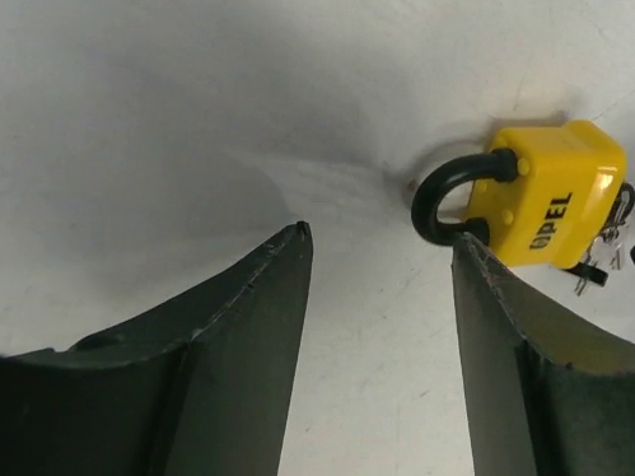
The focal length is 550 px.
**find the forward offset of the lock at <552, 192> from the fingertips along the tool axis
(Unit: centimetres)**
That'd be 1.9 centimetres.

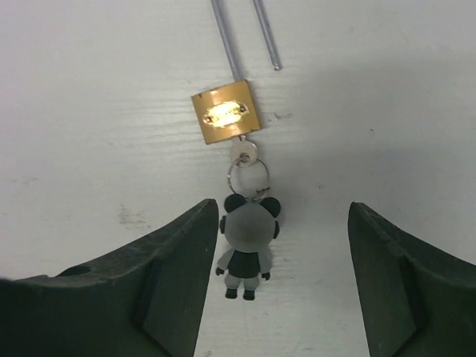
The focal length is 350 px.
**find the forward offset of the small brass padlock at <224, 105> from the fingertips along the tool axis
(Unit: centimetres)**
That'd be 5.0 centimetres.

